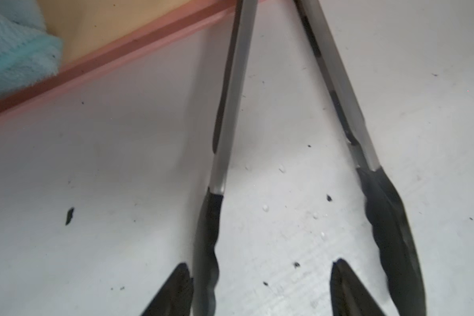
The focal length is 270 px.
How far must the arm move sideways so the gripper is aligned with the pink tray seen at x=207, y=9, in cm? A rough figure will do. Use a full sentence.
The side offset from the fingertips to the pink tray seen at x=207, y=9 works out to 3cm to the left.
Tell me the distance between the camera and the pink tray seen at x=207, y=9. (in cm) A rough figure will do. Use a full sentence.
The pink tray seen at x=207, y=9 has a depth from the camera of 16cm.
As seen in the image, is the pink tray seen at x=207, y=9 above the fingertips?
Yes.
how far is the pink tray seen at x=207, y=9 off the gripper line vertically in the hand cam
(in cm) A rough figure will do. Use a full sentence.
In the wrist view, the vertical jog that puts the tool tip in line with the pink tray seen at x=207, y=9 is 7cm up.
